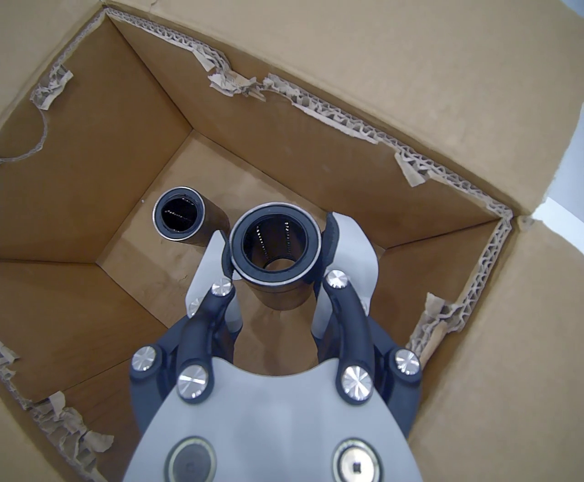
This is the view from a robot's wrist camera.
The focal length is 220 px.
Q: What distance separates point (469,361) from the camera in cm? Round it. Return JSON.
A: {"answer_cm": 8}
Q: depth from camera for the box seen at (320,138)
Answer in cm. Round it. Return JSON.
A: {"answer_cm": 13}
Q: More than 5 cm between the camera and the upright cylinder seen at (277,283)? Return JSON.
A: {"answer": true}
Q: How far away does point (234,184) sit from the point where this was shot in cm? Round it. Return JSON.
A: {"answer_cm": 27}
